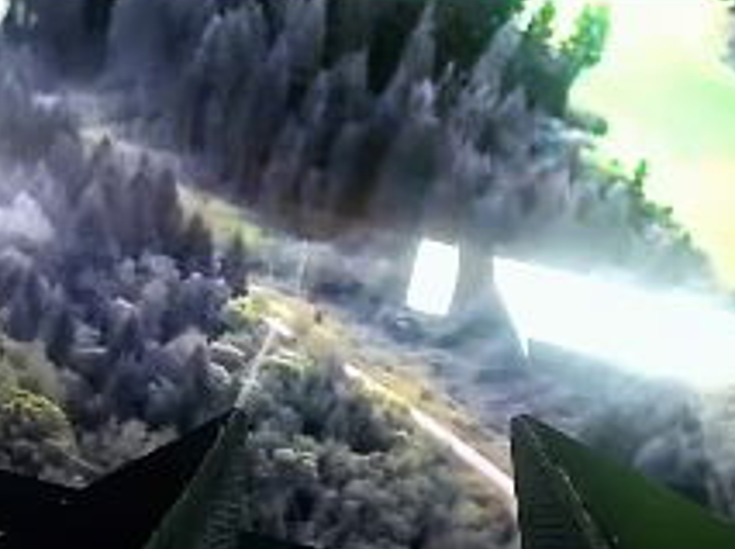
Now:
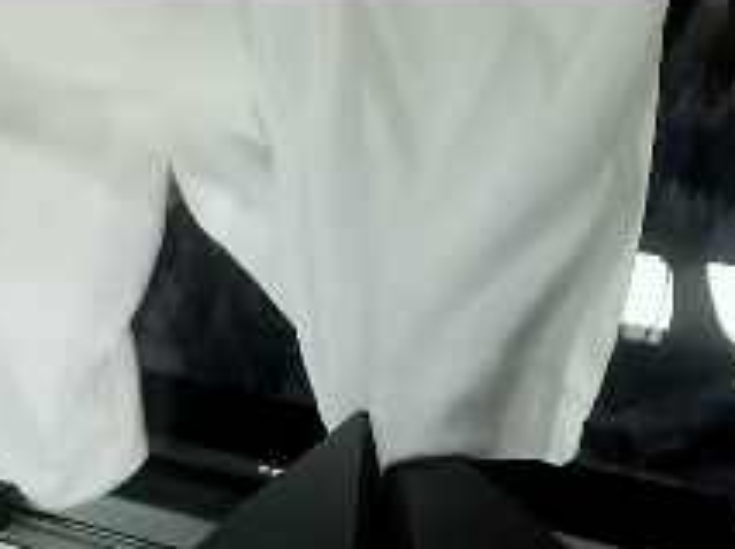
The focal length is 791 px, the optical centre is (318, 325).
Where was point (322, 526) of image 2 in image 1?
on the gripper
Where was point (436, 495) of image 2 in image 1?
on the gripper
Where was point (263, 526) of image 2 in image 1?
on the gripper
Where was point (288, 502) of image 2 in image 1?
on the gripper
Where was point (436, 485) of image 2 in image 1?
on the gripper
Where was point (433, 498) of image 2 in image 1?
on the gripper
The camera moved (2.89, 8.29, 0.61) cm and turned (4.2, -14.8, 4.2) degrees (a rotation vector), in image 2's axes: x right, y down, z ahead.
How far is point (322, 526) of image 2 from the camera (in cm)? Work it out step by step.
In image 1: it moves with the camera, so can't triangulate
Estimated depth ≈ 11.3 cm
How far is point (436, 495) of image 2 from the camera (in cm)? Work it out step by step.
In image 1: it moves with the camera, so can't triangulate
Estimated depth ≈ 12.6 cm
